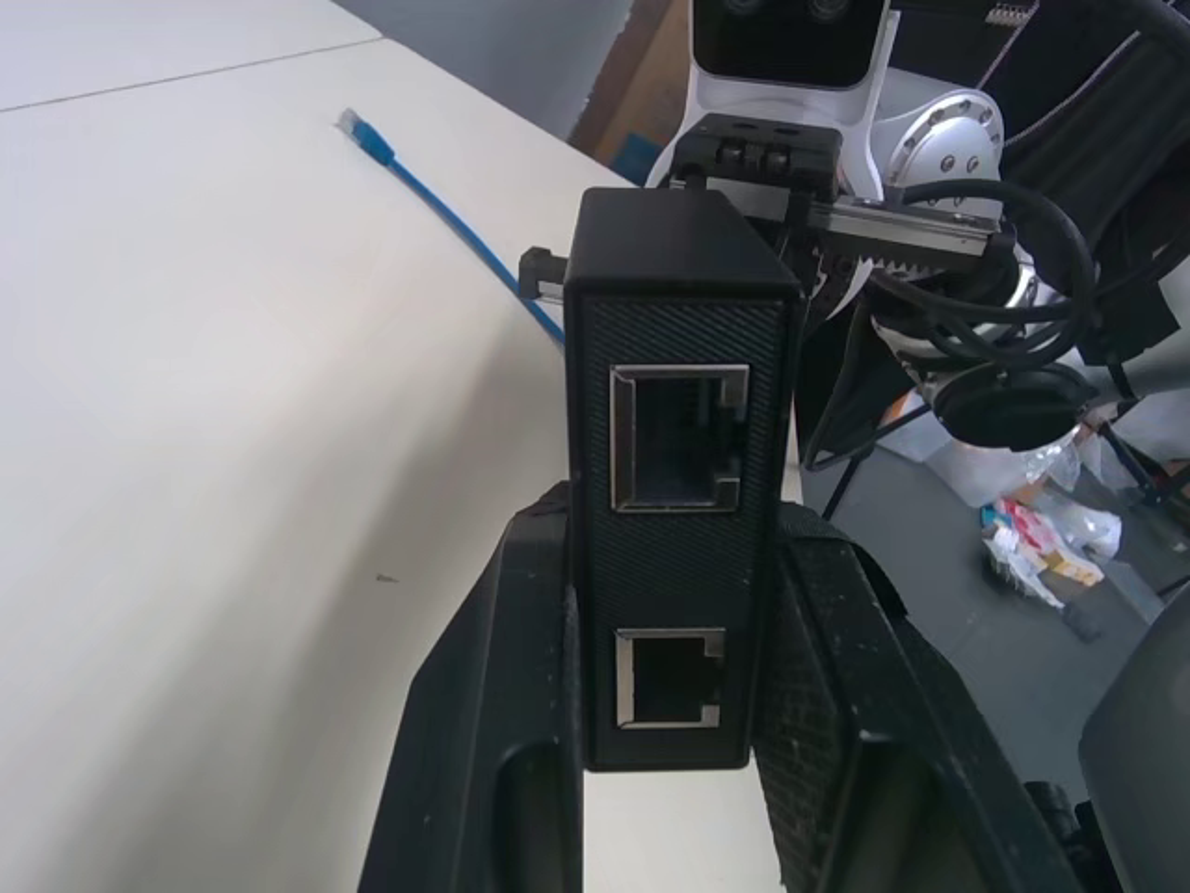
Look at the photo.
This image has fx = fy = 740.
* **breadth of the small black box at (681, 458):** 0.021 m.
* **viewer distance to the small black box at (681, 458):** 0.072 m.
